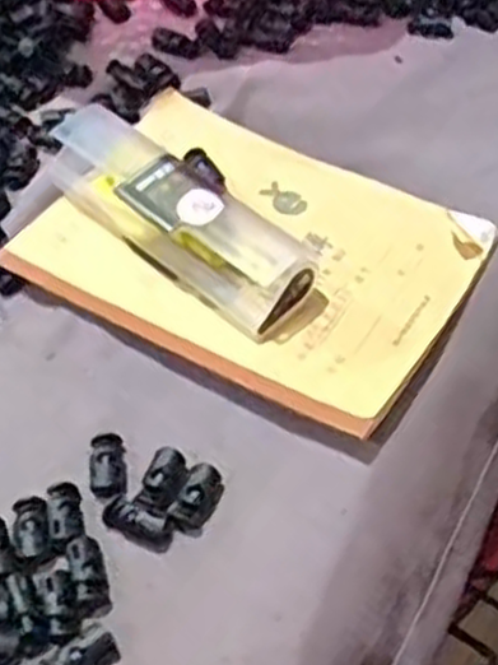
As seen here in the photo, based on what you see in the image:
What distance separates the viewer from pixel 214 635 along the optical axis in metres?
0.377

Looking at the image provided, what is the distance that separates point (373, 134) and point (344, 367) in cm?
16.0

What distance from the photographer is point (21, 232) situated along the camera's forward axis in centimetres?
49.9

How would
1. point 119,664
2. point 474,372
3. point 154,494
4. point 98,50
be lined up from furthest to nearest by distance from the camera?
point 98,50, point 474,372, point 154,494, point 119,664

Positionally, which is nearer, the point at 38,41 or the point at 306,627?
the point at 306,627

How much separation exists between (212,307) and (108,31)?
0.739 ft

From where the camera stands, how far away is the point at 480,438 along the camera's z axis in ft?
1.525

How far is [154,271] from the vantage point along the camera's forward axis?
0.474 meters

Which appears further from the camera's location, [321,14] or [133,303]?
[321,14]

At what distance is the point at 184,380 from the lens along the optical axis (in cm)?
44.4

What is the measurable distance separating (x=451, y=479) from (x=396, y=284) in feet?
0.323

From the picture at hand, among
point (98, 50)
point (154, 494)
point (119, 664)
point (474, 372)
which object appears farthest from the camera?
point (98, 50)

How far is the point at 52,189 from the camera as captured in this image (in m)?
0.511

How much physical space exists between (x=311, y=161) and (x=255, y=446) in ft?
0.567

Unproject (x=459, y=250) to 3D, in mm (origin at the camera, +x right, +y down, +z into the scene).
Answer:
(106, -41, 468)

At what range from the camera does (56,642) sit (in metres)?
0.372

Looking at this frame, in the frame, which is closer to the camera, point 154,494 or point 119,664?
point 119,664

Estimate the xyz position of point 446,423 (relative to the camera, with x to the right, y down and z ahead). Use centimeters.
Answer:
(9.4, 4.3, 44.4)

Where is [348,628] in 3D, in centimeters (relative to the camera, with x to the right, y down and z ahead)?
(4.1, 12.0, 38.4)

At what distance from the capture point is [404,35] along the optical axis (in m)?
0.575

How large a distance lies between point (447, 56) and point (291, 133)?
0.115m

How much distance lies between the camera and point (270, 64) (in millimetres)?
561

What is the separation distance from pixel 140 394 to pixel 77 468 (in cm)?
4.5
